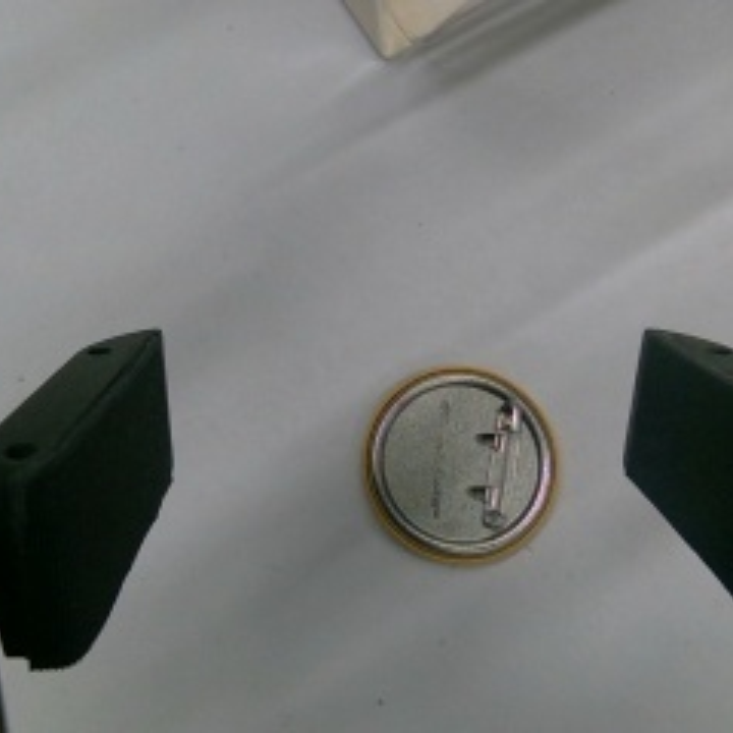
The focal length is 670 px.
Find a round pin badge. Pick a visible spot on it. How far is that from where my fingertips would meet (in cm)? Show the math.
Where the fingertips would meet: pixel (416, 378), depth ≈ 11.2 cm
Round pin badge: pixel (459, 444), depth ≈ 15.3 cm
Ahead = object depth - fingertip depth = 15.3 - 11.2 = 4.1 cm
Right of the fingertips ≈ 1.4 cm
Down from the fingertips ≈ 1.6 cm
Distance = √(ahead² + right² + down²) = √(4.1² + 1.4² + 1.6²) = 4.6 cm
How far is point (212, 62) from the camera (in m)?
0.177
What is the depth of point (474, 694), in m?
0.144
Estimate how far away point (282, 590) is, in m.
0.149
